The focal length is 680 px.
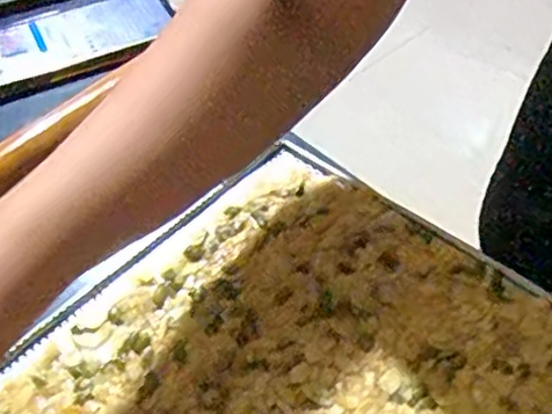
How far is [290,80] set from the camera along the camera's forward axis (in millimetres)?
346

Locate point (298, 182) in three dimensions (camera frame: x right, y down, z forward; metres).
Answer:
(0.014, -0.016, 0.450)

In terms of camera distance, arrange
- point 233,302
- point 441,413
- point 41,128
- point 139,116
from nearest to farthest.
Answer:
point 139,116
point 441,413
point 233,302
point 41,128

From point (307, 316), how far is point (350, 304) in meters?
0.025

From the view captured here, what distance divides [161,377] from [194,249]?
0.286ft

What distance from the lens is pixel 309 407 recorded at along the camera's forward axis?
34.4 cm

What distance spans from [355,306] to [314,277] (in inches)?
1.18

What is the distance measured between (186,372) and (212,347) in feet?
0.067

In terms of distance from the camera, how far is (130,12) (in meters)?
0.564

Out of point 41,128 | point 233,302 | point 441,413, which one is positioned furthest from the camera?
point 41,128

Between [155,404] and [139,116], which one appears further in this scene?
[155,404]

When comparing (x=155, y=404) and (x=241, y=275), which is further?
(x=241, y=275)

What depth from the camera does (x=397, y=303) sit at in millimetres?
386

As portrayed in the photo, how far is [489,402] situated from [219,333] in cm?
14.3

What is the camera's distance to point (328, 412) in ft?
1.125

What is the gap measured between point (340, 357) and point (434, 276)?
3.07 inches

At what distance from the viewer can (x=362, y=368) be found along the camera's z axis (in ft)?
1.180

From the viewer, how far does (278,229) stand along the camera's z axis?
0.424 m

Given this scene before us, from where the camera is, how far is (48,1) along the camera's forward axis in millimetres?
597

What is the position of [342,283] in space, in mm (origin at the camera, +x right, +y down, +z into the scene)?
(38, 44, 396)

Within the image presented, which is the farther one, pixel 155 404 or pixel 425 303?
pixel 425 303

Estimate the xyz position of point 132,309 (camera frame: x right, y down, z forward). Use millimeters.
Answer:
(-82, 59, 383)

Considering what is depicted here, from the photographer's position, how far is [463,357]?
14.38 inches
